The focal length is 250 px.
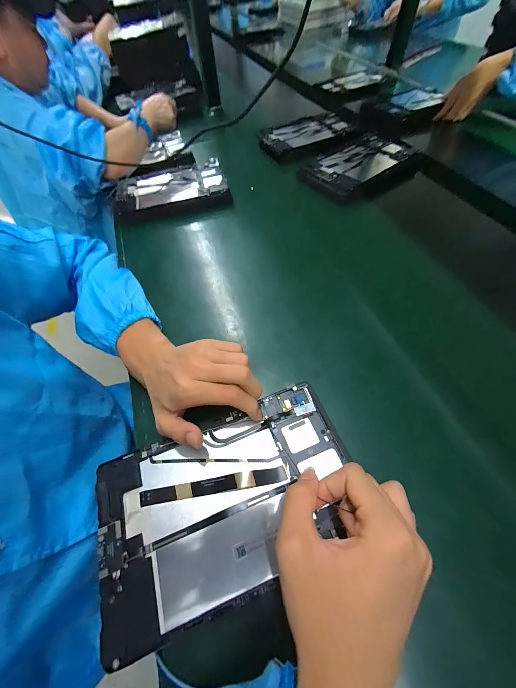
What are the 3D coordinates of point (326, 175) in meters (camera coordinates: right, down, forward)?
(0.151, -0.369, 0.548)

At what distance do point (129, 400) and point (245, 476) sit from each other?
0.934ft

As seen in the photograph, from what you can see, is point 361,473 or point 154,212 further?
point 154,212

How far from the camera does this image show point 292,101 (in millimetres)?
1103

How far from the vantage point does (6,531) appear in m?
0.180

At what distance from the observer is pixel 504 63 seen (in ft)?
1.948

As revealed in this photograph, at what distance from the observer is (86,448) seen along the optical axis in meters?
0.271

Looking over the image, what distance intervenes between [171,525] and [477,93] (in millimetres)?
1103

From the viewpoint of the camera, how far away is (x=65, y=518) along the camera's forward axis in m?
0.228

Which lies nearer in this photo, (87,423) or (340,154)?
(87,423)

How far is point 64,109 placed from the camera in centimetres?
45.6

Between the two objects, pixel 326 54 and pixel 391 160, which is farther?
pixel 326 54

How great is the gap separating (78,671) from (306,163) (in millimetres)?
843

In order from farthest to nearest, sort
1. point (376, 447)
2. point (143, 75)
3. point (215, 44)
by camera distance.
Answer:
1. point (215, 44)
2. point (143, 75)
3. point (376, 447)

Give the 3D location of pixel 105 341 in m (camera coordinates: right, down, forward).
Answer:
(-0.191, -0.004, 0.313)

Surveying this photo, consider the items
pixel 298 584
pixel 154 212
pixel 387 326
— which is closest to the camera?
pixel 298 584

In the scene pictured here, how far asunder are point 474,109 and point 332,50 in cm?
141.9

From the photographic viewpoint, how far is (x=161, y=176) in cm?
59.3

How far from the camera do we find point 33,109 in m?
0.444

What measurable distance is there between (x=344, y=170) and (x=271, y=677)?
73.4 centimetres

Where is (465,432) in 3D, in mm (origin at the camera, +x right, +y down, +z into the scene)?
(229, 98, 277)

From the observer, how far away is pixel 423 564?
15.8 centimetres

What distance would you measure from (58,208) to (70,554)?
632 mm
